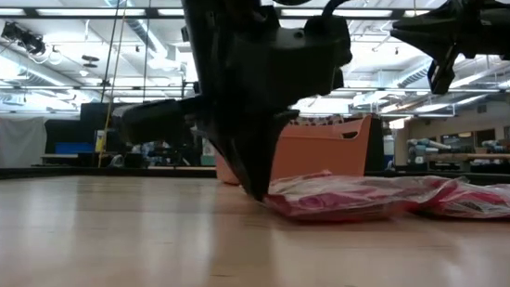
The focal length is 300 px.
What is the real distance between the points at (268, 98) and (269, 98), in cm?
0.1
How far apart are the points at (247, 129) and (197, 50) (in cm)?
6.6
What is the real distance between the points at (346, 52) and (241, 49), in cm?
6.3
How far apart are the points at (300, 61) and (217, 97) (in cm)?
7.9
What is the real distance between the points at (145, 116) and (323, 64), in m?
0.104
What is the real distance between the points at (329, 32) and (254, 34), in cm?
4.5
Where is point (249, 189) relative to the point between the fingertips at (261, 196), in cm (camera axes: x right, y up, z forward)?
-0.9, 0.6, -0.2
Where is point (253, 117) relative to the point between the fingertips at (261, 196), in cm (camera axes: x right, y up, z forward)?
-0.7, 6.6, -0.9
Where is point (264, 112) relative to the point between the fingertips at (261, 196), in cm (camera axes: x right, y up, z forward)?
0.2, 6.9, -1.8
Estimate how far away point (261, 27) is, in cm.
20.5
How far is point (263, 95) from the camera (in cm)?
17.1
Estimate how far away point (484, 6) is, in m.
0.401
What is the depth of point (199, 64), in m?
0.217
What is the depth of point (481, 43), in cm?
38.5
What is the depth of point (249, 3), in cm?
20.3
